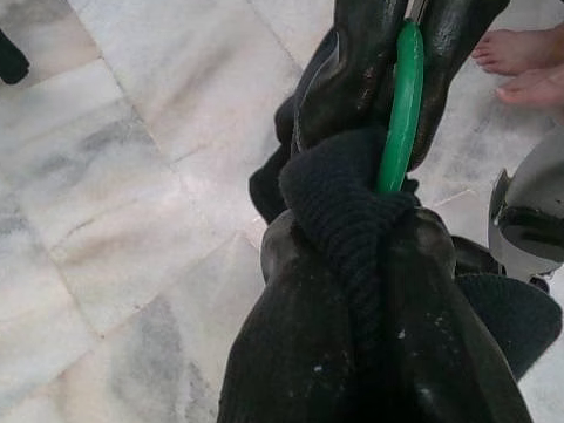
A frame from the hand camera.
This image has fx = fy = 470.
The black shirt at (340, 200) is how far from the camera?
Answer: About 2.9 inches.
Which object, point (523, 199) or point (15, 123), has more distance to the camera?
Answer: Point (15, 123).
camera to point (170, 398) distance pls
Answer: About 29.7 inches.
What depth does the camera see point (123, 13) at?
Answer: About 38.3 inches.
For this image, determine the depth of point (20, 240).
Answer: About 34.1 inches.
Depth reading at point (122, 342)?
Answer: About 31.1 inches.
